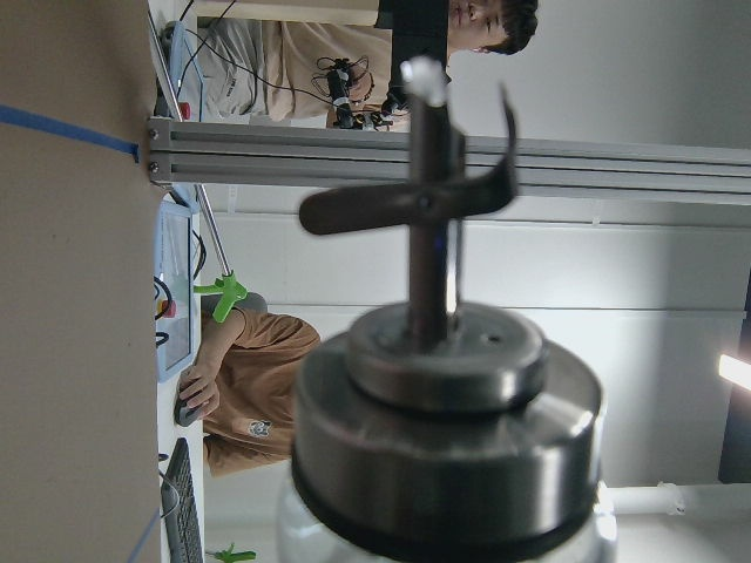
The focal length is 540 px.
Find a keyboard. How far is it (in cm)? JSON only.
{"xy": [181, 521], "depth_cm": 106.0}
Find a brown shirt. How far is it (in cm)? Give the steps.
Pixel: (249, 431)
Opposite edges: (238, 469), (279, 315)
Apparent size = sqrt((279 - 238)^2 + (469 - 315)^2) = 159 px
Actual size ≈ 48.7 cm
Depth = focal length * actual size / apparent size = 540 * 48.7 / 159 = 165.4 cm
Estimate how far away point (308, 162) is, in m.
0.563
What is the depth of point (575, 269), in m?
2.700
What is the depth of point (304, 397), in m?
0.176
